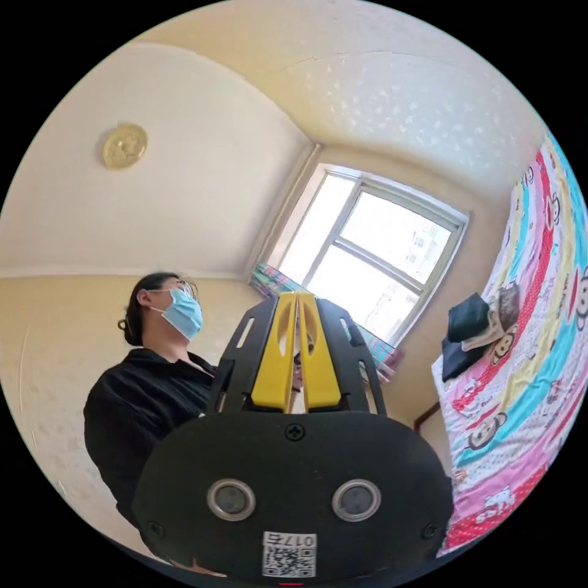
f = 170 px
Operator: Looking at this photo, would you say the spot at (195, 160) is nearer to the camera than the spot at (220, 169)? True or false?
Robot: true
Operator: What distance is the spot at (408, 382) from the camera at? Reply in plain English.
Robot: Depth: 1.45 meters.
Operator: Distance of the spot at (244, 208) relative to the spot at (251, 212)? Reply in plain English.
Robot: Estimated: 0.13 meters.
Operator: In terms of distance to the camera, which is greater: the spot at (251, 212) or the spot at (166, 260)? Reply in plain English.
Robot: The spot at (251, 212) is more distant.
